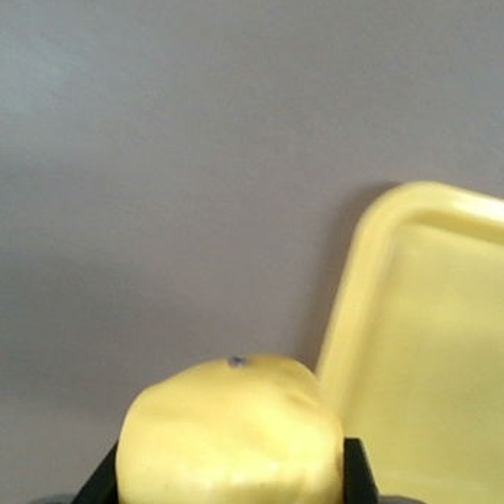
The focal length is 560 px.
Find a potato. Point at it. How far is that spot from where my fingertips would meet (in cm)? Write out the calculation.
Where the fingertips would meet: at (238, 490), depth: about 16.4 cm
Potato: at (226, 490), depth: about 11.5 cm
Ahead = object depth - fingertip depth = 11.5 - 16.4 = -4.9 cm
Right of the fingertips: about 0.1 cm
Down from the fingertips: about -1.9 cm
Total distance = sqrt(ahead^2 + right^2 + down^2) = sqrt((-4.9)^2 + 0.1^2 + (-1.9)^2) = 5.3 cm
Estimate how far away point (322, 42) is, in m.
0.301
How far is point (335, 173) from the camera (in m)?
0.313
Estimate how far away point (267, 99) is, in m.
0.309
